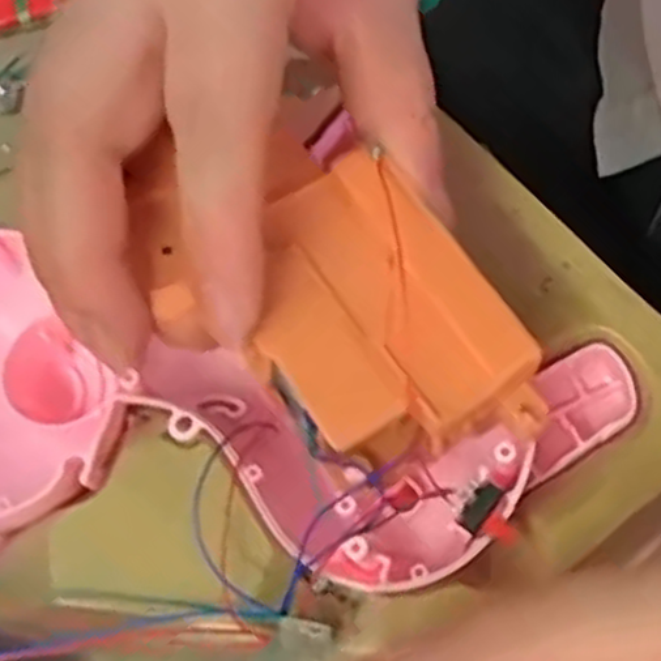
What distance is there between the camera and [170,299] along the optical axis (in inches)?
7.50

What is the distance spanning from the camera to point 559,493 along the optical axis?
20.5cm

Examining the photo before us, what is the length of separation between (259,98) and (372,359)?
52 millimetres

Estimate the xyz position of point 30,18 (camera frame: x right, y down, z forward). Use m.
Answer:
(-0.101, -0.107, 0.339)

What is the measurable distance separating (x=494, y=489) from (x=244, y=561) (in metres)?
0.054

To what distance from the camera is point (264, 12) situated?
176 mm

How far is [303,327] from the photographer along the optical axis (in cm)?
18.2

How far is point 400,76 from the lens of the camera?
0.197m

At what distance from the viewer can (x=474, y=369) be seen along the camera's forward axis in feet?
0.577

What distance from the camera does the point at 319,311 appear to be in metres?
0.183

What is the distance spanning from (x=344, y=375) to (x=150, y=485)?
6.1 cm

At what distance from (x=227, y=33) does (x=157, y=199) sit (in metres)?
0.040

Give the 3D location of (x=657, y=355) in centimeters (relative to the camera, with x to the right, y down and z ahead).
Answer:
(7.8, 0.6, 21.7)

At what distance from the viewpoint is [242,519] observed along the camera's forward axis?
0.672 ft

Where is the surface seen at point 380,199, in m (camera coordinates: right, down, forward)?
(0.011, -0.027, 0.197)

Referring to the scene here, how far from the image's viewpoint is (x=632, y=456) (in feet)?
0.669
